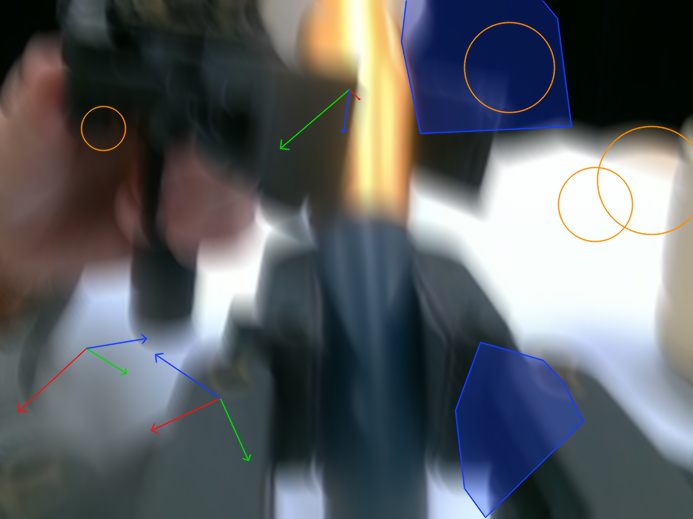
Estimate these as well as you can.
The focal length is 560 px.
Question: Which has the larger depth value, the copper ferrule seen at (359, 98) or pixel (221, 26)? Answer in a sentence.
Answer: Pixel (221, 26) is farther.

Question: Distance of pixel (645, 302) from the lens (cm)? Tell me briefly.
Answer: Estimated at 32.0 centimeters.

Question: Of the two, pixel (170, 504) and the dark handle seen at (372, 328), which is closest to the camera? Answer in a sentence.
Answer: Pixel (170, 504) is closest.

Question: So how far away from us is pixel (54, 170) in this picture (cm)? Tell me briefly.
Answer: Around 17.9 centimeters.

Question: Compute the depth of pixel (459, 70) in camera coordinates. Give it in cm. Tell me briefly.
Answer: Looks like 90.3 centimeters.

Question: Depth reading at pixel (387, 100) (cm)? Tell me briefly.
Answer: Approximately 9.1 centimeters.

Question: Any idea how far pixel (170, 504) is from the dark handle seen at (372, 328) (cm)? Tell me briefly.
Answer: roughly 3.9 centimeters

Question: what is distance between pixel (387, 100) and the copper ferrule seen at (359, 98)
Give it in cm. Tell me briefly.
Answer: roughly 0.5 centimeters

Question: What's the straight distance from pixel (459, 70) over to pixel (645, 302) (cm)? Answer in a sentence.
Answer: The distance is about 67.0 centimeters.

